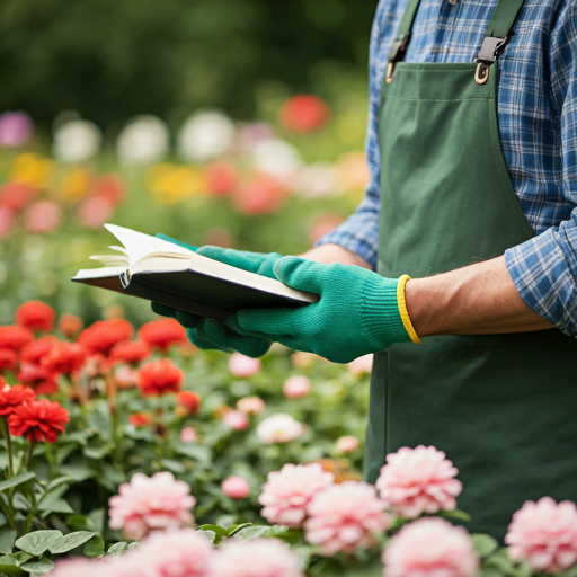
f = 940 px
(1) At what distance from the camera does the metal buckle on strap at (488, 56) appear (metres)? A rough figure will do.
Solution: The camera is 0.99 m from the metal buckle on strap at (488, 56).
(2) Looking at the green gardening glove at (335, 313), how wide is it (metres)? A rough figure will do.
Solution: Best guess: 0.10 m.
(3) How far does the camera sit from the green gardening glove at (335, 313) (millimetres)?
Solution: The camera is 974 mm from the green gardening glove at (335, 313).
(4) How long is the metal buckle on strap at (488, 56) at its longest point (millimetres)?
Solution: My estimate is 51 mm.
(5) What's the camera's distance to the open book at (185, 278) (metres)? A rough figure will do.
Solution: Depth: 0.95 m.
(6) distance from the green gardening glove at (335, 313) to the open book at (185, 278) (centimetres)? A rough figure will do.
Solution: Straight line: 16 cm.
